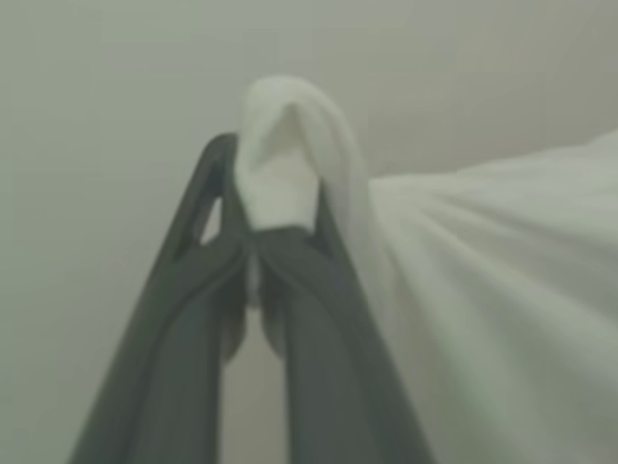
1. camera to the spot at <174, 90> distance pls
About 0.28 metres.
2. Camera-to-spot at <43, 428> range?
Looks like 0.36 metres.
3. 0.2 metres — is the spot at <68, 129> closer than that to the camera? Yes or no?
No
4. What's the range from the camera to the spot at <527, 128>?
0.30 metres or so.
